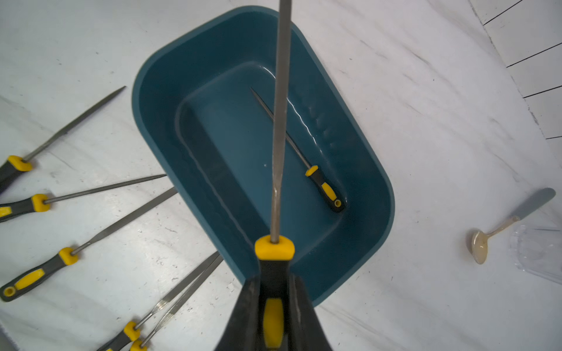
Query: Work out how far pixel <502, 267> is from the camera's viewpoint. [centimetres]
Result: 29.1 centimetres.
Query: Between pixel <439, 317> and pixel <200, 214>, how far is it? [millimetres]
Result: 340 millimetres.
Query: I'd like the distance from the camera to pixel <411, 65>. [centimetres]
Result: 28.7 centimetres.
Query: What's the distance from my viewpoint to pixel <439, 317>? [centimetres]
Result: 26.7 centimetres.
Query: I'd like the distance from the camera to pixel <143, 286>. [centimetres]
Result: 20.8 centimetres.
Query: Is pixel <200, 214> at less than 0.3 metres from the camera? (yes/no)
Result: Yes.
